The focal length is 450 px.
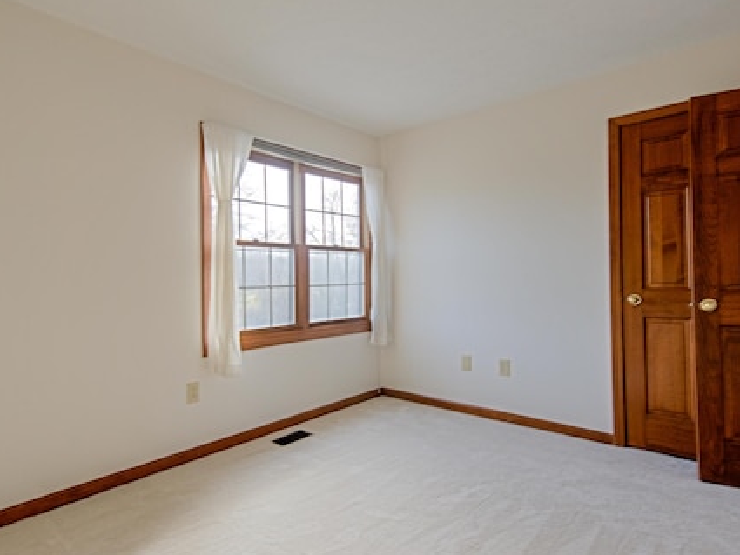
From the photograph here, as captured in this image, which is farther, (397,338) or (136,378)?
(397,338)

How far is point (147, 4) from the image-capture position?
7.38 feet

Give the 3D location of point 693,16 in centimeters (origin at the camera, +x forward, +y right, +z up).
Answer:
(264, 173, 140)

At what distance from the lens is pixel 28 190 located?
2164mm

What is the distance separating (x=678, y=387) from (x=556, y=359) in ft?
2.42

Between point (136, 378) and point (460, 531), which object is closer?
point (460, 531)

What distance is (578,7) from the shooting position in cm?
248

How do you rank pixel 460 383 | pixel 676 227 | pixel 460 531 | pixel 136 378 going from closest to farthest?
pixel 460 531 < pixel 136 378 < pixel 676 227 < pixel 460 383

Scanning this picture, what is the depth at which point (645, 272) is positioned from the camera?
3.13 meters

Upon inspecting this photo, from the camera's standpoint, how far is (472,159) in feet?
12.8

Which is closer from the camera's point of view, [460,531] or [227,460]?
[460,531]

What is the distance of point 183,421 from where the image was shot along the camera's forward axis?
279cm

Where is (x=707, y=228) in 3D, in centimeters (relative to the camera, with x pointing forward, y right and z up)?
(264, 184, 26)

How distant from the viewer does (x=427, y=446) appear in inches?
122

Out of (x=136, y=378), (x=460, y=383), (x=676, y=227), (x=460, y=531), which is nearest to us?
(x=460, y=531)

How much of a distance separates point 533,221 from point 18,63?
3350 millimetres

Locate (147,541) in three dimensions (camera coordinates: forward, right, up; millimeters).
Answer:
(1895, -993, -1176)

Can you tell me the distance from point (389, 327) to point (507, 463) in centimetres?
178

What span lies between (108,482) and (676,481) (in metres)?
3.17

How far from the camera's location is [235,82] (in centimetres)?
316

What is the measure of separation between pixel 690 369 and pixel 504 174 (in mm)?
1841

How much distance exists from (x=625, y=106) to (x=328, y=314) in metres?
2.66

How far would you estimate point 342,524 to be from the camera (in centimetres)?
208
